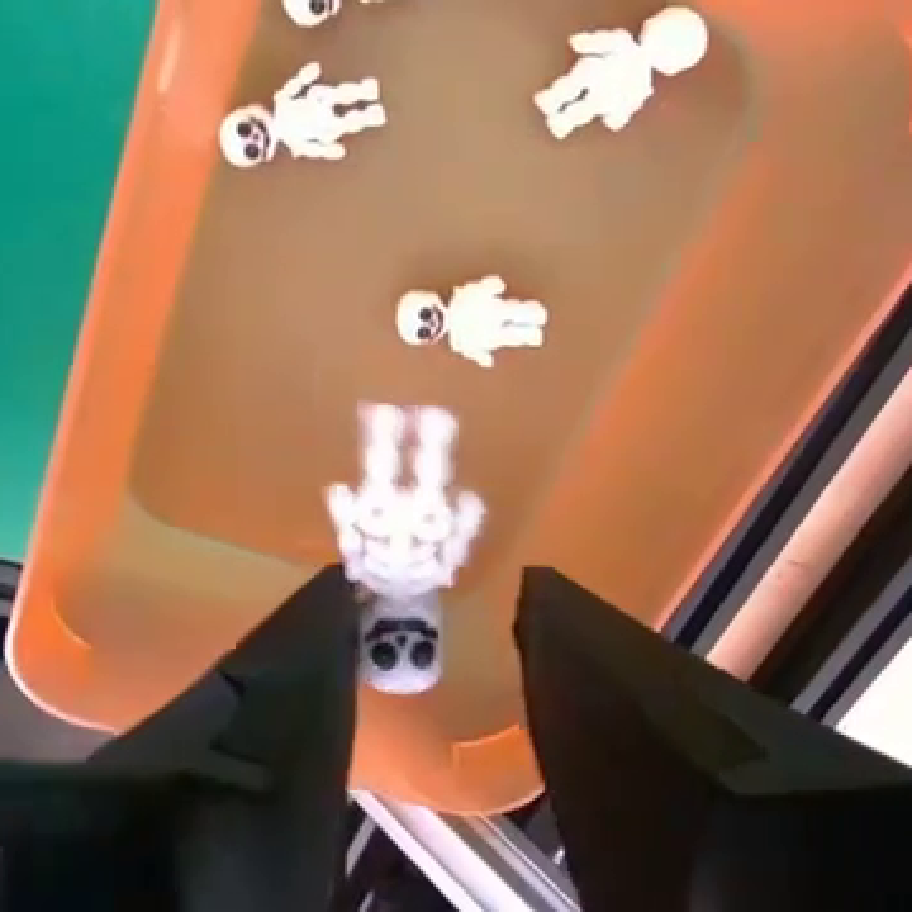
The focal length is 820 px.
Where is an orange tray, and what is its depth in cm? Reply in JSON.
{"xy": [814, 302], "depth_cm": 15.5}
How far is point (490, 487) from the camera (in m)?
0.228
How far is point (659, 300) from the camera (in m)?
0.201
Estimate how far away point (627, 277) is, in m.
0.199
